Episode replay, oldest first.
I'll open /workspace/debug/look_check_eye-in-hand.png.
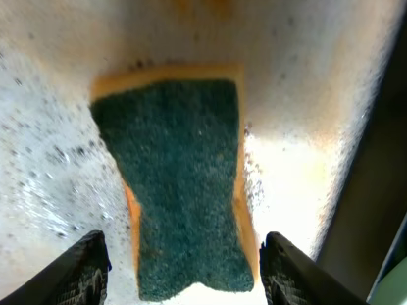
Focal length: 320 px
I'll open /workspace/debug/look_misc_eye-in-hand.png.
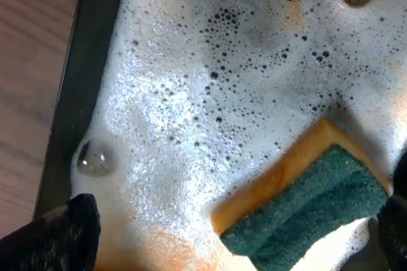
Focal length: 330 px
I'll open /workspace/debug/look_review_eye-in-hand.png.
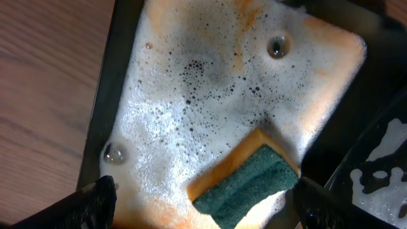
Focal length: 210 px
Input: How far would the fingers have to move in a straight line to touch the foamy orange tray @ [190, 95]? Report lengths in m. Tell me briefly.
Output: 0.096 metres from the fingertips.
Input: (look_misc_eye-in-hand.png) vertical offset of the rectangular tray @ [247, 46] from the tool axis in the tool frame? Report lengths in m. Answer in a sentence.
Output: You need 0.019 metres up.
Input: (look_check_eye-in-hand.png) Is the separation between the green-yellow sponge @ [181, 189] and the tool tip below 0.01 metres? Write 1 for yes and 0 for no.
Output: 0
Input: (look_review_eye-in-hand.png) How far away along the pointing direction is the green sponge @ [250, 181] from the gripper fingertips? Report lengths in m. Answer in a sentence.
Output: That'd be 0.061 metres.
